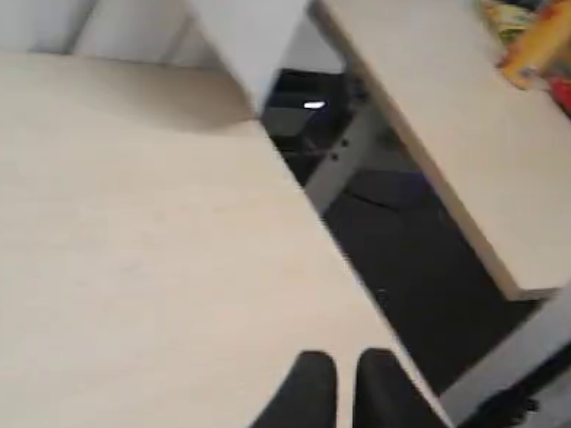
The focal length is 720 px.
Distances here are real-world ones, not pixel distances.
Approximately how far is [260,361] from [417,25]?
32.26 inches

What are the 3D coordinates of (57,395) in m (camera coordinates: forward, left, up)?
(0.432, 0.134, -0.107)

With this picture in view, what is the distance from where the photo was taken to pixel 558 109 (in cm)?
128.4

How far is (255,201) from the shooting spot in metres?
0.652

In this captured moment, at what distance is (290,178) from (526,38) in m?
0.706

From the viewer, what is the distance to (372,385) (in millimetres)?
101

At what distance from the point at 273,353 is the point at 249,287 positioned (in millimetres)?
60

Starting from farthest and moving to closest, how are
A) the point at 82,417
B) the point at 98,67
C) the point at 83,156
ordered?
1. the point at 98,67
2. the point at 83,156
3. the point at 82,417

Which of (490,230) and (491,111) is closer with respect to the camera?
(490,230)

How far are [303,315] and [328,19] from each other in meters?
0.581

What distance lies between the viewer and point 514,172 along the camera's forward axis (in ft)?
3.272

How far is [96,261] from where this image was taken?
0.514 meters

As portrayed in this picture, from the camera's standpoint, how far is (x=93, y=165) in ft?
1.899

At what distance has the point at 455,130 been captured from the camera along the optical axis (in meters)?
0.990

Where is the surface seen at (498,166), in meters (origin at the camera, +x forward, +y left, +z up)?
(0.983, -0.296, 0.066)

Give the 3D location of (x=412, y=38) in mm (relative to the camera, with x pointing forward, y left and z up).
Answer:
(1137, -202, 278)

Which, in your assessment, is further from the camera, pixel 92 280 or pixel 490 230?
pixel 490 230

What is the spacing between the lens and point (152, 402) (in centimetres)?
46.0

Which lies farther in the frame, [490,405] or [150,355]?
[490,405]

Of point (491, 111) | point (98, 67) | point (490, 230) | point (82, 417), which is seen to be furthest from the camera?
point (491, 111)

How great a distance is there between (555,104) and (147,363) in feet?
3.453

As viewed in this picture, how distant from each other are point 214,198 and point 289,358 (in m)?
0.161

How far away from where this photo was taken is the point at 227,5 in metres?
0.583
